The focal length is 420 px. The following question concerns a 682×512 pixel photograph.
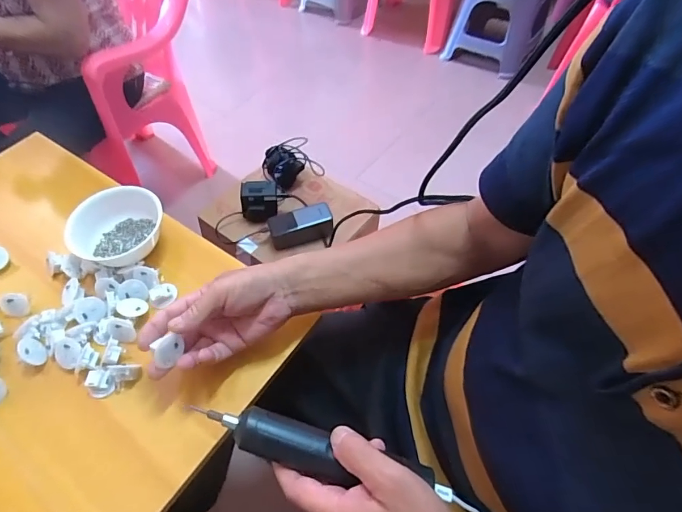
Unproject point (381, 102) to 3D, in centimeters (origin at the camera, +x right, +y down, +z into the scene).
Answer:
(15.7, -62.9, 173.4)

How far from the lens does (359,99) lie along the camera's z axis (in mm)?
1733

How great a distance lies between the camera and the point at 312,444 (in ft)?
1.108

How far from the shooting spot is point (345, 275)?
42.5 cm

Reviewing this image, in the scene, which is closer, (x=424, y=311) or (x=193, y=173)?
(x=424, y=311)

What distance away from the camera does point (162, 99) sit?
1.051m

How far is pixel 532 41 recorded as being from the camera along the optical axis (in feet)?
5.228

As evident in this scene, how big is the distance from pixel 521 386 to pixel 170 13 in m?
0.948

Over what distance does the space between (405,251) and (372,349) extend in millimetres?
145

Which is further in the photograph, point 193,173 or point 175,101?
point 193,173

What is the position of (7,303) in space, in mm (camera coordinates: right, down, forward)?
(-383, 55, 438)

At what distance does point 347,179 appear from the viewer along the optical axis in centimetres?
166.9

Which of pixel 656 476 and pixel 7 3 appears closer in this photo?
pixel 656 476

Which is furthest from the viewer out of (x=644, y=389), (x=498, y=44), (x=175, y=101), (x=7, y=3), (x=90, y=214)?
(x=498, y=44)

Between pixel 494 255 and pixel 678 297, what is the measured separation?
0.215m

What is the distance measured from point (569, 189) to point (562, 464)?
183mm

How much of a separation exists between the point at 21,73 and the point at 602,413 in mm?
1099

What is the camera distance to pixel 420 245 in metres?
0.437

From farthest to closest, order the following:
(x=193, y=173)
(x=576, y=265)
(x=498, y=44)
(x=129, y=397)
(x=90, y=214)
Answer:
(x=498, y=44)
(x=193, y=173)
(x=90, y=214)
(x=129, y=397)
(x=576, y=265)

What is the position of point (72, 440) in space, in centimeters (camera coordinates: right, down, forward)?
(-26.6, 18.2, 38.4)

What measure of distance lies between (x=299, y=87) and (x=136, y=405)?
1.577 metres

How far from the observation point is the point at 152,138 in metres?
1.425

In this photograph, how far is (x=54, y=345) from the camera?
417 mm
